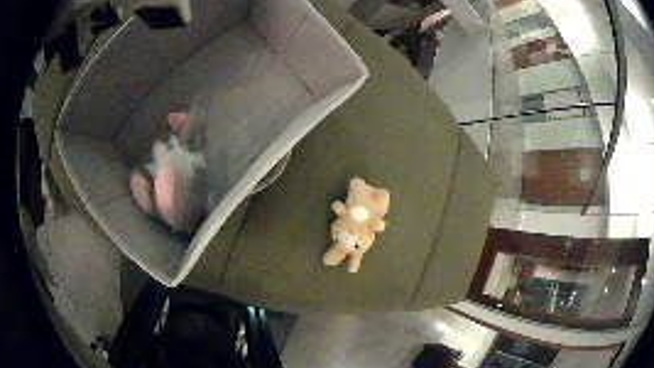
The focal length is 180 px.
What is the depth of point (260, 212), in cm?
30.2
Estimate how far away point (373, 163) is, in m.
0.42
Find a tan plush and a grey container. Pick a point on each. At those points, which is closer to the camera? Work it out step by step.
Tan plush: pixel (358, 219), depth ≈ 32.1 cm
Grey container: pixel (265, 67), depth ≈ 28.4 cm
Depths: 28.4 < 32.1
Answer: grey container
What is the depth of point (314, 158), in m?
0.35
